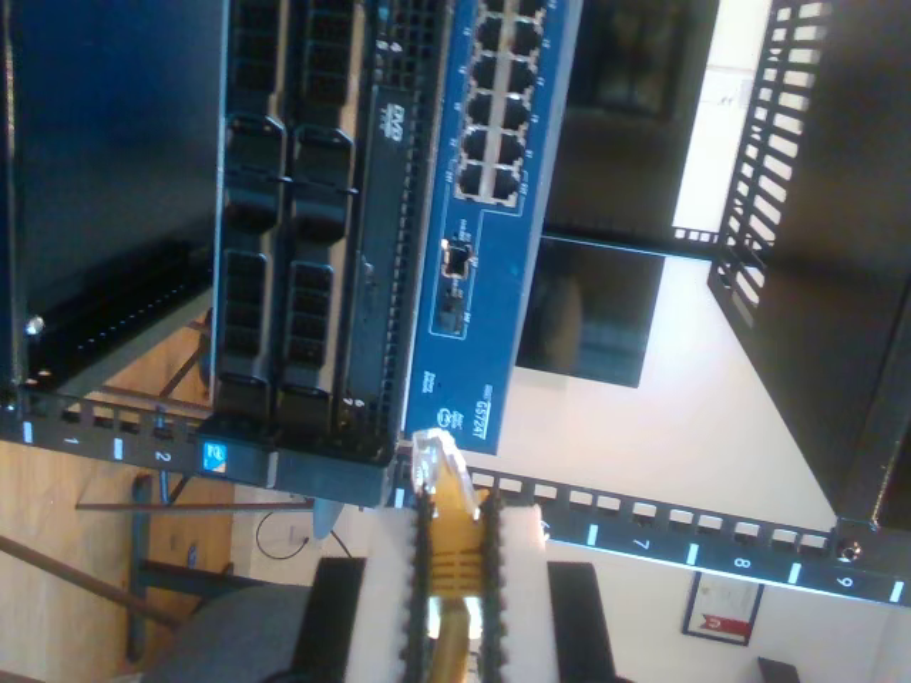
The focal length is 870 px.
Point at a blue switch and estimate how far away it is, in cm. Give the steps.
Position in the image: (491, 215)
Edges: (430, 209), (541, 228)
Size in pixels = sqrt((541 - 430)^2 + (228 - 209)^2) = 113 px
True size ≈ 4.8 cm
Depth = focal length * true size / size in pixels = 870 * 4.8 / 113 = 37.0 cm
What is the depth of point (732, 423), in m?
2.937
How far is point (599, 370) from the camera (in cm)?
292.9
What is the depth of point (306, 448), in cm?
37.7
